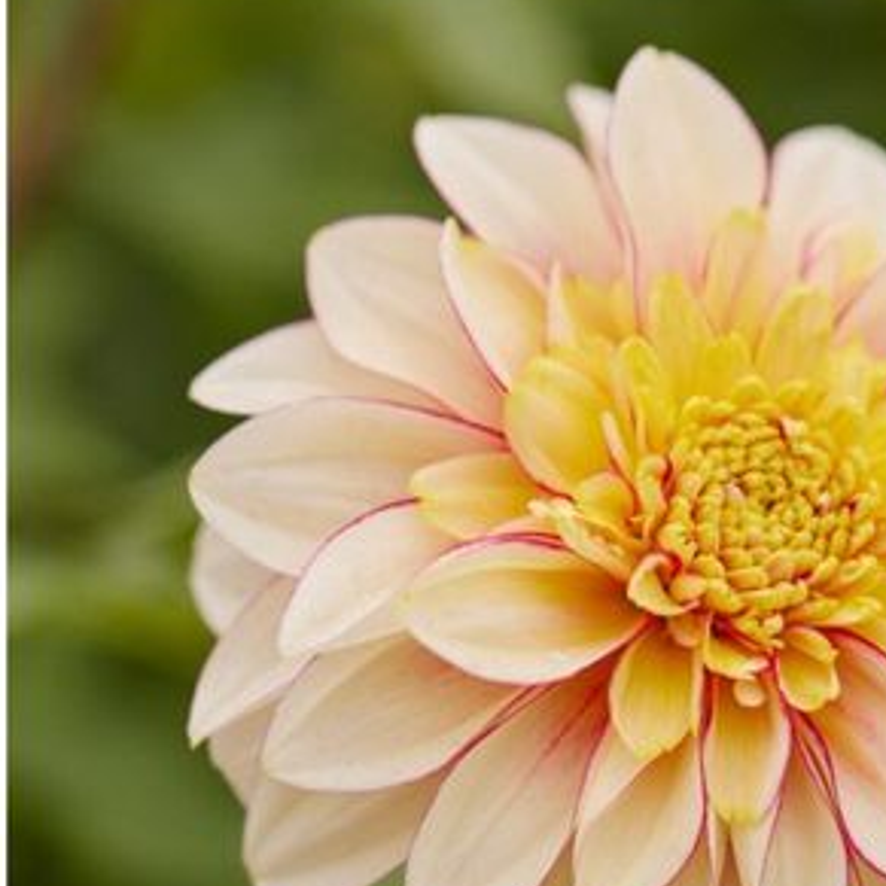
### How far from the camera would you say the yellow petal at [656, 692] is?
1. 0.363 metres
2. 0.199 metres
1

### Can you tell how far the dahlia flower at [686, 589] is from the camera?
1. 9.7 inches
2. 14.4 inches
2

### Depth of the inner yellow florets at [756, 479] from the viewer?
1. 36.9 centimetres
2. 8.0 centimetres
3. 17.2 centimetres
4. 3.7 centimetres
1

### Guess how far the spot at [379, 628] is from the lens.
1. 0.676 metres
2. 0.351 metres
2

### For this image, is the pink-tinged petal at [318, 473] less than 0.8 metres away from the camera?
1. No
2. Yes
2

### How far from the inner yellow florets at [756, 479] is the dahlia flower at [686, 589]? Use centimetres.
1.3 centimetres

